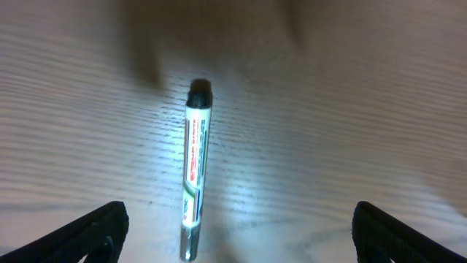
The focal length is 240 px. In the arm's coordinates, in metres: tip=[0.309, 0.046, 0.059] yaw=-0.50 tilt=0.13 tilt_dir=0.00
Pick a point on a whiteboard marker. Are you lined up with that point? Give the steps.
Whiteboard marker: at (197, 120)
Going straight down, the gripper lands at: (221, 139)
Offset right in the picture ≈ -0.015 m
Offset up in the picture ≈ 0.020 m
Picture right, in the arm's axes = (cos(yaw), sin(yaw)) = (cos(-0.50), sin(-0.50)) = (0.878, -0.479)
Picture up, in the arm's axes = (-sin(yaw), cos(yaw)) = (0.479, 0.878)
Move = offset right × picture right + offset up × picture up = -0.015 × (0.878, -0.479) + 0.020 × (0.479, 0.878) = (-0.004, 0.025) m
Target = tip + move = (0.309, 0.046) + (-0.004, 0.025) = (0.305, 0.071) m
Distance to move = √((-0.004)² + 0.025²) = 0.025 m
Lined up (within 0.02 m)? 0.025 ≥ 0.02, so no
